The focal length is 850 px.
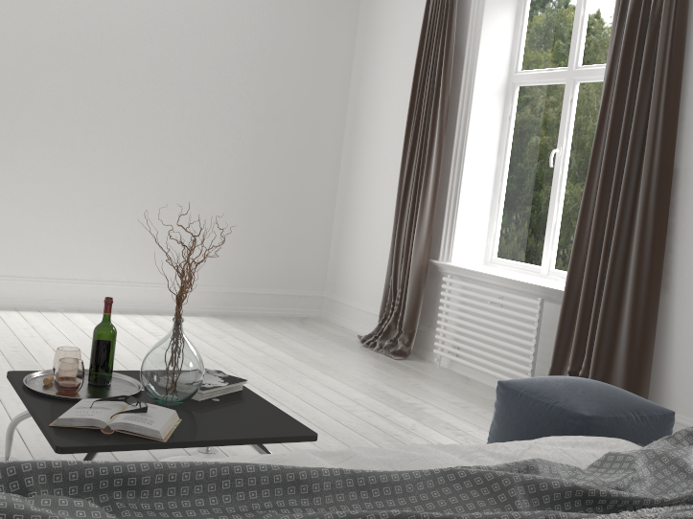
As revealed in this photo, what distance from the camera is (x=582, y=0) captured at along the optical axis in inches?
206

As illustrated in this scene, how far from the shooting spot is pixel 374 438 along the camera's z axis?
3841 millimetres

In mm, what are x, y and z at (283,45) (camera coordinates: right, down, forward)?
(-493, -1669, 6538)

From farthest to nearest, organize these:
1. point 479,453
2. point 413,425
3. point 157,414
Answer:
point 413,425
point 157,414
point 479,453

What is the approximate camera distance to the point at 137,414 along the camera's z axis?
2529 millimetres

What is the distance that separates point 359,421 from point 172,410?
1.58 meters

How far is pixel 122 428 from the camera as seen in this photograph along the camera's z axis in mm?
2433

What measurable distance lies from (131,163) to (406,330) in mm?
2297

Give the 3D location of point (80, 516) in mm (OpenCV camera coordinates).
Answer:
(-374, 362, 1203)

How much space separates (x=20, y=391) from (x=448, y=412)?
7.80ft

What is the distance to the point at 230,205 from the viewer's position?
6500 mm

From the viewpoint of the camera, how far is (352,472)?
1.50 m

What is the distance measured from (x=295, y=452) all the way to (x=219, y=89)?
4.84 metres

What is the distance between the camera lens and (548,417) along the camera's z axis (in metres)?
3.33

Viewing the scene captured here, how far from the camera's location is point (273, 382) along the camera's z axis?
4620 mm

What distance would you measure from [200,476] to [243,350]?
3.98 m

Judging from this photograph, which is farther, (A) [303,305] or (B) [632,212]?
(A) [303,305]

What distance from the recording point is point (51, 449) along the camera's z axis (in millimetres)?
3146

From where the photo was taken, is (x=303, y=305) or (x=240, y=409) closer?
(x=240, y=409)

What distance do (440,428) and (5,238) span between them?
10.8ft

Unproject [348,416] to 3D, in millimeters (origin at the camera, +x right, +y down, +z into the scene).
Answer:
(8, 755, 4147)

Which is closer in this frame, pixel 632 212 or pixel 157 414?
pixel 157 414

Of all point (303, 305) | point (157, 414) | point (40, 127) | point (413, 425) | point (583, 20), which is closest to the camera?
point (157, 414)
